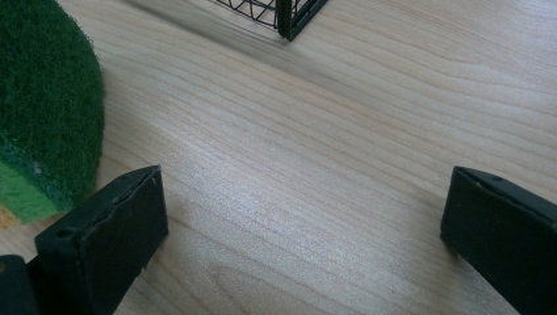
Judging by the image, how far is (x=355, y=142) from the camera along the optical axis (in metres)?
0.111

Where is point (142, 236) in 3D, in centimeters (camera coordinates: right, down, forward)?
(-3.4, 2.0, 7.1)

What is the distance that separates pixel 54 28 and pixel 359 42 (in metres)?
0.119

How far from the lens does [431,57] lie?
0.130 metres

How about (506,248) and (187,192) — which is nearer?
(506,248)

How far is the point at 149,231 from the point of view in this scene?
7.4 centimetres

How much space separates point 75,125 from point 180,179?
0.123 feet

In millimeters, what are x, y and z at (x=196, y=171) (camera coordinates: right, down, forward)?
(-30, 5, 106)

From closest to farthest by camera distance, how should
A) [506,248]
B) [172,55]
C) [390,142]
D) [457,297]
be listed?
[506,248] < [457,297] < [390,142] < [172,55]

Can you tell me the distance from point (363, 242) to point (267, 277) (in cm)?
3.3

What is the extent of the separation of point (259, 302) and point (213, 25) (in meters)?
0.125

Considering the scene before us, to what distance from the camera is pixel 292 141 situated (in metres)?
0.111

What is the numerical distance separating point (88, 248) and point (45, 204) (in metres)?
0.044

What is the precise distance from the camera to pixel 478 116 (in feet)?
0.379

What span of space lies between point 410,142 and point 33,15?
13.1cm

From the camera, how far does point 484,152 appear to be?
0.354 feet

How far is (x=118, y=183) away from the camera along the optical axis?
70 millimetres

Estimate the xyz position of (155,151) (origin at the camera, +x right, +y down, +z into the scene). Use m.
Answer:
(-0.047, -0.002, 0.110)

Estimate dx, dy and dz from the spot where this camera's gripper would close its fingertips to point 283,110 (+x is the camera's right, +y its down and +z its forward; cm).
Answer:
(-0.7, -2.6, 0.5)

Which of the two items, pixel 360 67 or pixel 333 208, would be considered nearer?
pixel 333 208

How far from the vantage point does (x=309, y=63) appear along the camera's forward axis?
12.9 centimetres

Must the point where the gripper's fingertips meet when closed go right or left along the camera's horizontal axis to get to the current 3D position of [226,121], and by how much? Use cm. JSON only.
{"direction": "left", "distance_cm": 3.0}

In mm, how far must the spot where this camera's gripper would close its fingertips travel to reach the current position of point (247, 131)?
27

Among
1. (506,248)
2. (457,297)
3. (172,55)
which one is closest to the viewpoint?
(506,248)

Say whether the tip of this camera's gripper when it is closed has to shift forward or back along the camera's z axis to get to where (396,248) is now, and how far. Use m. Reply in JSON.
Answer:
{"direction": "back", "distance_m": 0.019}

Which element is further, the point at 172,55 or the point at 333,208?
the point at 172,55

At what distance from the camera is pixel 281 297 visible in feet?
0.286
